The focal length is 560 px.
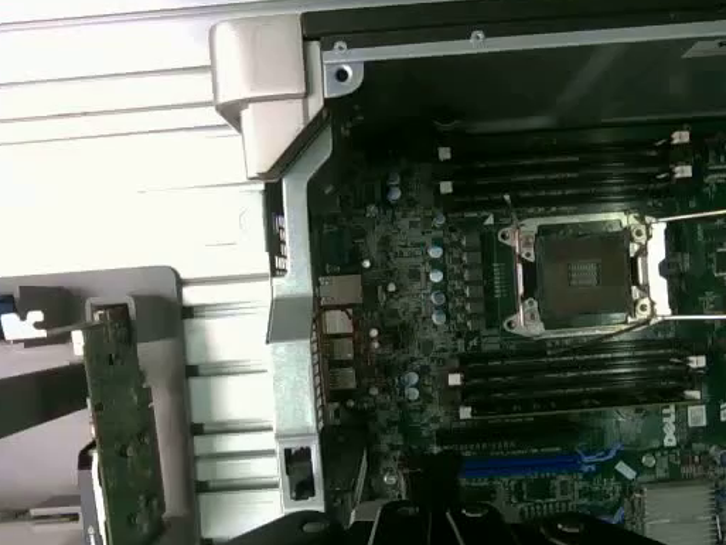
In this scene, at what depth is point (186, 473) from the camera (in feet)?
1.22

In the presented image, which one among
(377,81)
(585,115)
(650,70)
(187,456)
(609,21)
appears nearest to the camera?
(609,21)

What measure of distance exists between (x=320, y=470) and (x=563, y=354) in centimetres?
19.9

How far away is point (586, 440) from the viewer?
1.108ft

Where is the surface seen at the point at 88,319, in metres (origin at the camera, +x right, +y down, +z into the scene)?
(-0.165, 0.028, 0.343)

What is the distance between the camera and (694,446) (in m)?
0.33

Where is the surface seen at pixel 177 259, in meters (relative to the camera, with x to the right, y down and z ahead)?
(-0.123, -0.008, 0.381)

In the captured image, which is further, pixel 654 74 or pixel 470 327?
pixel 470 327

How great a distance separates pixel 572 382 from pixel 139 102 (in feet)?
1.10

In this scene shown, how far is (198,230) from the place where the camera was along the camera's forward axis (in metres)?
0.38

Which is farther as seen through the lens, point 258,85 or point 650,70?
point 650,70

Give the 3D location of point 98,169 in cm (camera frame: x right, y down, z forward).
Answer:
(-17.7, -6.9, 38.6)

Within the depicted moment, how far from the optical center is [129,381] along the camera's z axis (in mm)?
328

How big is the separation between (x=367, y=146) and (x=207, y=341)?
0.546 feet

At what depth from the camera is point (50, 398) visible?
329 millimetres

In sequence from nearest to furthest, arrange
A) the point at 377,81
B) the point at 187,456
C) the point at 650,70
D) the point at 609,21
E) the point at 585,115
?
the point at 609,21 → the point at 377,81 → the point at 650,70 → the point at 585,115 → the point at 187,456

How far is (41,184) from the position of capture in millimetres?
389

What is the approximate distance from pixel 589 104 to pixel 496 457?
0.716ft

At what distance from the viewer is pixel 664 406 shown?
0.34 meters

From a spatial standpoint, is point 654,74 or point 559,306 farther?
point 559,306

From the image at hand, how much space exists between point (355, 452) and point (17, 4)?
0.37m

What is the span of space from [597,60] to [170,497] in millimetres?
362

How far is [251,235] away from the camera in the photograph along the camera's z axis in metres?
0.22
